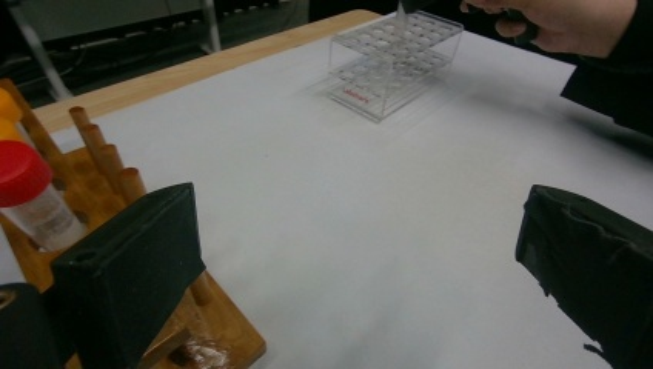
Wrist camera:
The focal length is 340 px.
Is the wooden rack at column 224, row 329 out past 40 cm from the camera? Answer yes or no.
no
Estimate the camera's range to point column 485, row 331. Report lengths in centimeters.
21.2 cm
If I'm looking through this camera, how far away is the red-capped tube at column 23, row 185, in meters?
0.110 m
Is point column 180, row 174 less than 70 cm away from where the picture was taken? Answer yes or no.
yes
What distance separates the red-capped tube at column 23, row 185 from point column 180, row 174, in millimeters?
188 mm
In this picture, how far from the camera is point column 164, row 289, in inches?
2.9 in
